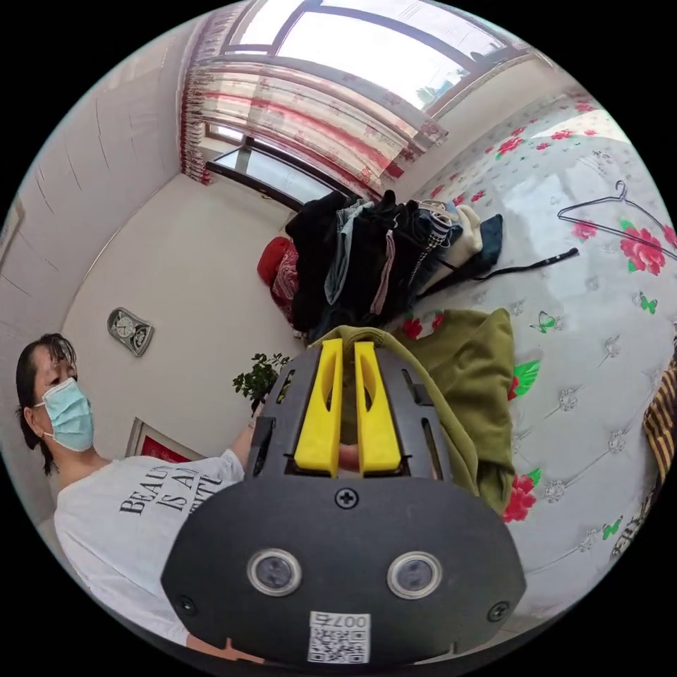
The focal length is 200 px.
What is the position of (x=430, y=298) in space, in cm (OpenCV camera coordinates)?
(37.2, -18.1, 74.1)

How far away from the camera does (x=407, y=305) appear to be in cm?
82.5

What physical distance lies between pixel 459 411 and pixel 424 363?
0.783 ft

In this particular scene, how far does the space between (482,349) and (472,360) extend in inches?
1.44

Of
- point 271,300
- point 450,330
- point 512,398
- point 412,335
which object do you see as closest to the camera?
point 512,398

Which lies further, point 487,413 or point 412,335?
point 412,335

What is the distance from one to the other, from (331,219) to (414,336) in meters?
0.514

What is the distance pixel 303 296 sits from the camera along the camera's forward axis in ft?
2.972

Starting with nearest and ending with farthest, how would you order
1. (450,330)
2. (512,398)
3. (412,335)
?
(512,398)
(450,330)
(412,335)

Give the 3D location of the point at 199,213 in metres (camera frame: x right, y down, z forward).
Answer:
(-1.484, -1.372, 1.495)

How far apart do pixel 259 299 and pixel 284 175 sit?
1.284 m

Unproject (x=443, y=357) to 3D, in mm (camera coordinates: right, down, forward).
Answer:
(303, 42, 522)

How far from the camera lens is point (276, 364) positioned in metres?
1.471

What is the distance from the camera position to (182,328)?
1427mm

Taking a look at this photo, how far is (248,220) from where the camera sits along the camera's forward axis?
5.644 ft

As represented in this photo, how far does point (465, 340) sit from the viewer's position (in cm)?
47.7

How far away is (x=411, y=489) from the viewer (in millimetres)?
46

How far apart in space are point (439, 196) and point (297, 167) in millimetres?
1326

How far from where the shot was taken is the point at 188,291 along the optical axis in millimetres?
1481

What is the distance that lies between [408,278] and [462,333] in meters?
0.291

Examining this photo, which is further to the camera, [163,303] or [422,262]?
[163,303]

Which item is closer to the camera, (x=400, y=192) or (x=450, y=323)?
(x=450, y=323)

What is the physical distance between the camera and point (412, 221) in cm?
52.3
